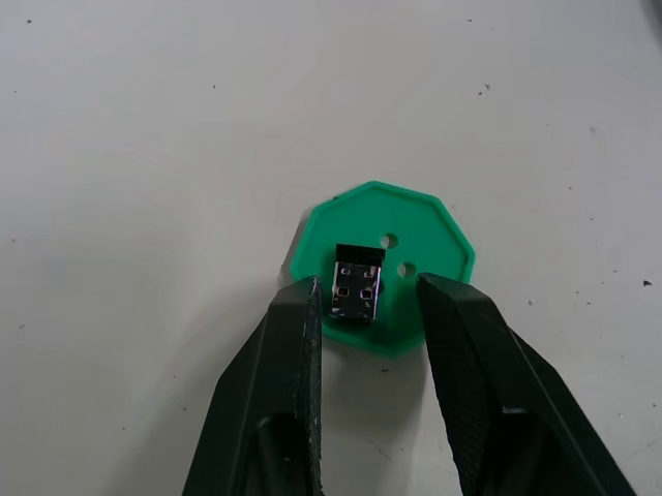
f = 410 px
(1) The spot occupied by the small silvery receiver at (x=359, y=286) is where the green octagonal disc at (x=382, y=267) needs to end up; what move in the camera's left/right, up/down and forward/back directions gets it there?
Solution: Left by 0.006 metres, down by 0.005 metres, back by 0.005 metres.
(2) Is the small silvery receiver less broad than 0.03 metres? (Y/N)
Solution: Y.
